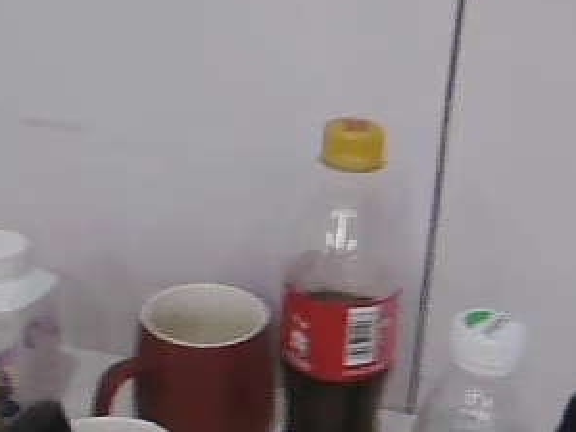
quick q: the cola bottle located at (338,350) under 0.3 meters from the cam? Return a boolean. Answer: False
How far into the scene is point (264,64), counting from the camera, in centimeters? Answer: 52.6
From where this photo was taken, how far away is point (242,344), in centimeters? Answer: 50.6
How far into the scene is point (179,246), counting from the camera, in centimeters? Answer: 59.2
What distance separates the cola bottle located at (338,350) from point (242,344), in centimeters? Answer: 9.6
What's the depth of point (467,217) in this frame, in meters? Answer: 0.522
